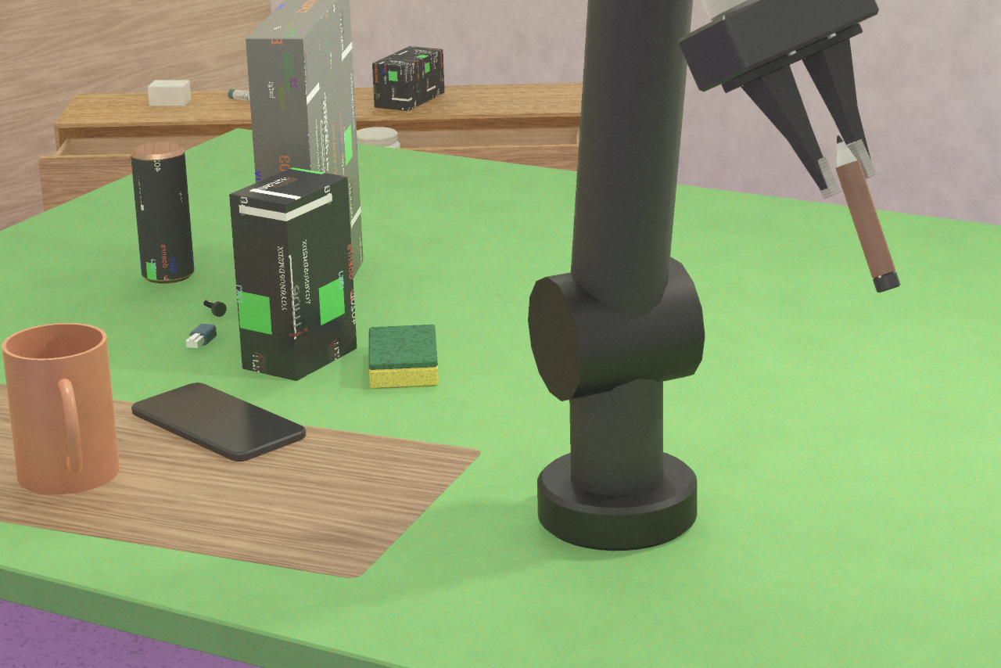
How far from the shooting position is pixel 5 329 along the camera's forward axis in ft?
6.934

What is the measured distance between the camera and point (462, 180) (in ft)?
8.293

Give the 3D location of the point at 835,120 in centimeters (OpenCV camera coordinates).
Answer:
(19.7, -12.6, 130.6)

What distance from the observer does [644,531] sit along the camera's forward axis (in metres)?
1.631

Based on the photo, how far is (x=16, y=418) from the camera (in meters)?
1.750

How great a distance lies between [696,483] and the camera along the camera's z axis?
5.479ft

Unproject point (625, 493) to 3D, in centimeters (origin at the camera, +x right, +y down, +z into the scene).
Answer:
(9.2, 11.8, 164.6)

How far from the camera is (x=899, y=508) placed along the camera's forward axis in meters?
1.693

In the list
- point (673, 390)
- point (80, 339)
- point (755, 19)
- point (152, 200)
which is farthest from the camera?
point (152, 200)

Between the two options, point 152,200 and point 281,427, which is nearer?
point 281,427

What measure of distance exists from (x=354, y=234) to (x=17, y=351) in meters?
0.519

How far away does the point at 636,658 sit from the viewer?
1.488m

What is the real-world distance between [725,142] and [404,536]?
3.046 metres

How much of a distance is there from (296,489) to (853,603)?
18.12 inches

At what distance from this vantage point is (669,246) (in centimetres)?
159.2

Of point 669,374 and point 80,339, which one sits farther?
point 80,339

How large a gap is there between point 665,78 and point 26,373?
1.858 feet
